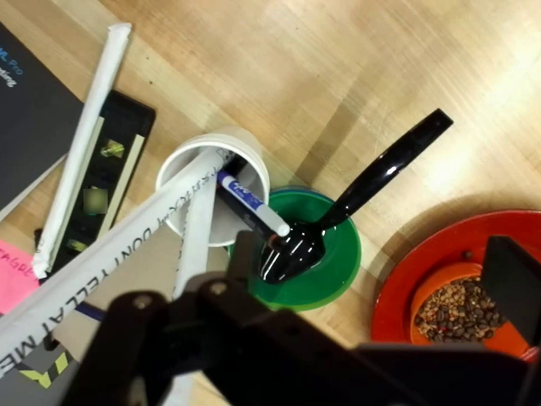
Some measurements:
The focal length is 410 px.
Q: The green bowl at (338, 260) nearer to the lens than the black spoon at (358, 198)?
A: No
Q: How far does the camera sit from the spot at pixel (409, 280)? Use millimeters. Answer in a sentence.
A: Relative to the camera, the spot at pixel (409, 280) sits at a depth of 413 millimeters.
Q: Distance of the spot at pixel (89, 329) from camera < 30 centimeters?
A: No
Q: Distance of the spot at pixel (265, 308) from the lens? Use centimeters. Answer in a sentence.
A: Seen from the camera, the spot at pixel (265, 308) lies at a depth of 10.4 centimeters.
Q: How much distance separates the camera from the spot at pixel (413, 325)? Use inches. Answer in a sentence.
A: The z-distance from the camera to the spot at pixel (413, 325) is 16.8 inches.
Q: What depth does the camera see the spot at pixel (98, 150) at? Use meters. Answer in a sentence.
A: The depth of the spot at pixel (98, 150) is 0.379 meters.
